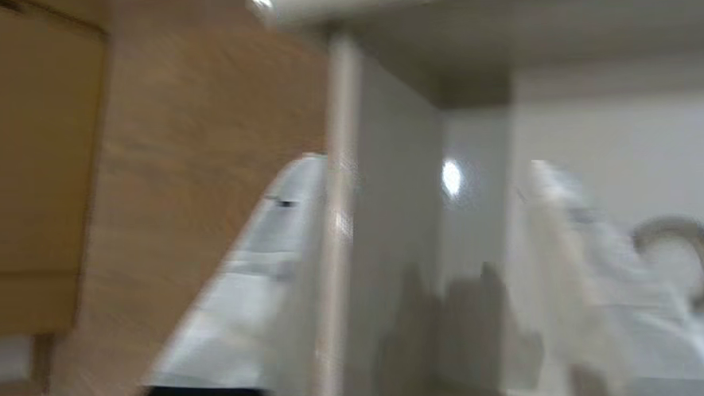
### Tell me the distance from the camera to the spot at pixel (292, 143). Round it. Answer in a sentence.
The camera's distance to the spot at pixel (292, 143) comes out to 110 cm.

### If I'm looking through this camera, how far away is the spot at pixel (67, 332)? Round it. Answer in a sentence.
Measured from the camera, the spot at pixel (67, 332) is 154 cm away.

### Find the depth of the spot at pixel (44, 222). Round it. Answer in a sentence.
The picture puts the spot at pixel (44, 222) at a depth of 139 cm.

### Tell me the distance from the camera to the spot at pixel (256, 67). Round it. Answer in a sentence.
Seen from the camera, the spot at pixel (256, 67) lies at a depth of 118 cm.

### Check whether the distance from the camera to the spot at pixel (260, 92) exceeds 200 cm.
No

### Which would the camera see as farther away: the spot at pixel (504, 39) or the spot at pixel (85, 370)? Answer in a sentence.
Out of the spot at pixel (504, 39) and the spot at pixel (85, 370), the one further from the camera is the spot at pixel (85, 370).

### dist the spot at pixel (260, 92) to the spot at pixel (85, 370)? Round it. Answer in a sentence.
Taking depth into account, the spot at pixel (260, 92) and the spot at pixel (85, 370) are 97 cm apart.

